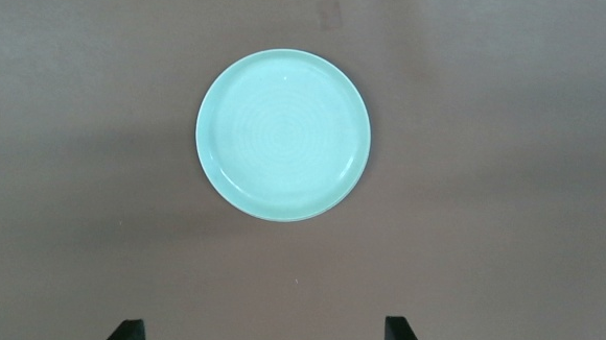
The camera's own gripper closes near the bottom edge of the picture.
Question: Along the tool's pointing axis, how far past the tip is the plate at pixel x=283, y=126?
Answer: about 11.3 in

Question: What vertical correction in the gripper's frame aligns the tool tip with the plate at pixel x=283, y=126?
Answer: 3.4 in up

